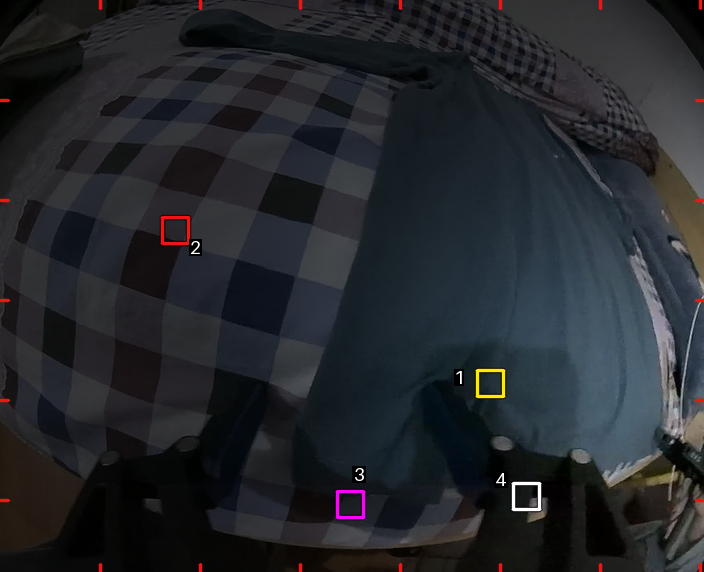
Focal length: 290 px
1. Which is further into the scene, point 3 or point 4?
As for point 3 and point 4, the farther away is point 3.
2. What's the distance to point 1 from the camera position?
The camera's distance to point 1 comes out to 118 mm.
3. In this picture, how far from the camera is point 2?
The depth of point 2 is 95 mm.
